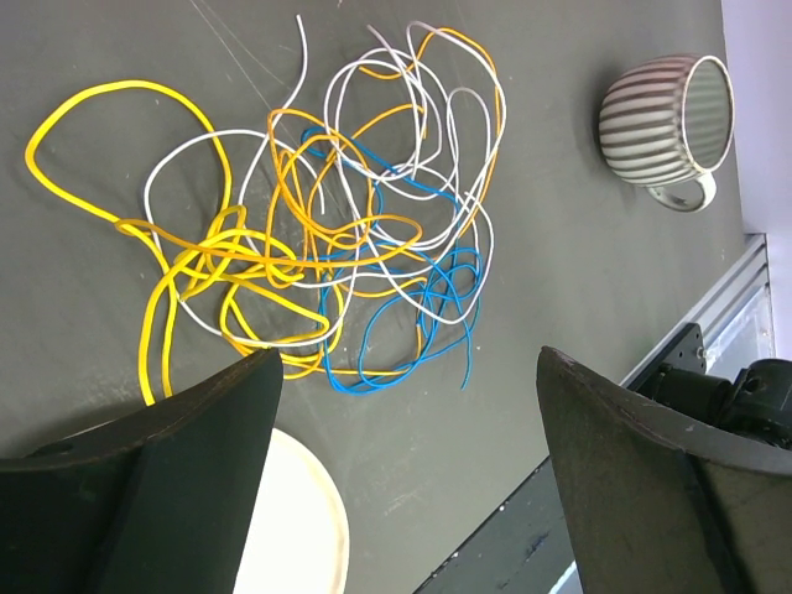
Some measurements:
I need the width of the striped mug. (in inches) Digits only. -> 4.3
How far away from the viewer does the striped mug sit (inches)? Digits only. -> 13.8
